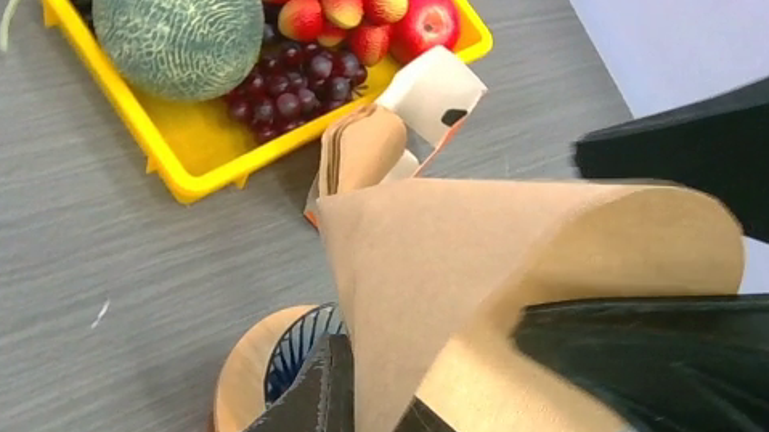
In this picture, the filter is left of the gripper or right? Right
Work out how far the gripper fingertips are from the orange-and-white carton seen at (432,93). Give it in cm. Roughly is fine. 44 cm
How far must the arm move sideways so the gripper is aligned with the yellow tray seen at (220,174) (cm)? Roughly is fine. 10 cm left
